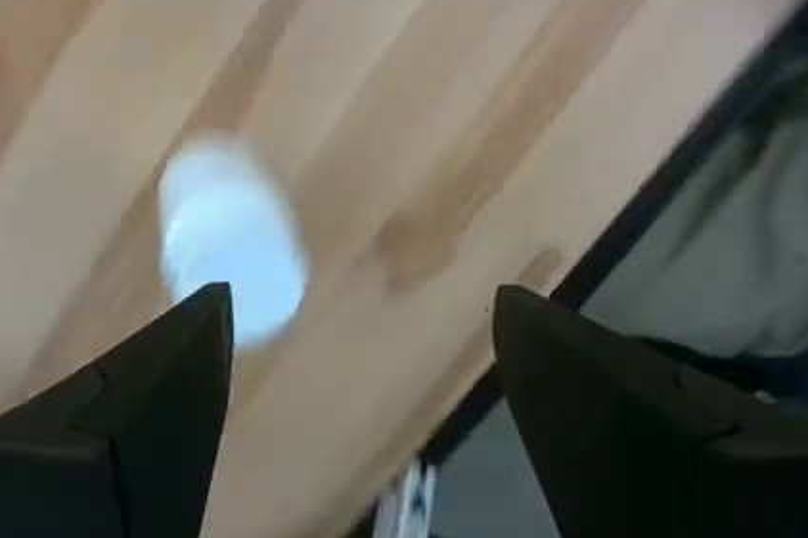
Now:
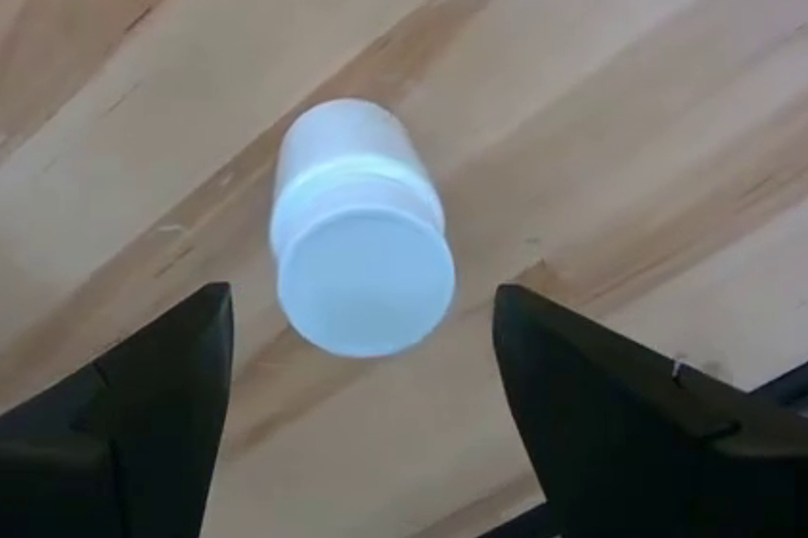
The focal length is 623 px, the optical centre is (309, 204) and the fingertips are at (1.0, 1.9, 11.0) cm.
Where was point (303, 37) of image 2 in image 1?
[149, 101]
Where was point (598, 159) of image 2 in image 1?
[408, 124]
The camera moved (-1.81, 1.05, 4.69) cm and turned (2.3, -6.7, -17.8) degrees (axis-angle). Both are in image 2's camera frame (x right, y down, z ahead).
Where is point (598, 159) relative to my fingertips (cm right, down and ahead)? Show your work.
In image 1: (408, 124)
Lens distortion: small
Corrected for the turn = (408, 124) rotated by (-2.3, 6.7, 17.8) degrees = (499, 193)
Disparity in x = 499 - 598 = -99 px
Pixels from centre = 499 - 309 = 190 px
Depth = (focal length * move right - pixels from centre * move ahead) / disparity = (623 * (-1.81) - 190 * 4.69) / (-99) = (-1127.63 - 891.1) / (-99) = -2018.73 / (-99) = 20.4 cm
Right of the camera = (x - centre x) * depth / focal length = (598 - 309) * 20.4 / 623 = 9.5 cm
Down from the camera = (y - centre y) * depth / focal length = (159 - 204) * 20.4 / 623 = -1.5 cm
Offset = (right, down, depth) - fingertips = (9.5, -1.5, 20.4) - (1.0, 1.9, 11.0) = (8.5, -3.4, 9.4) cm
Is that point where the fingertips would close? no
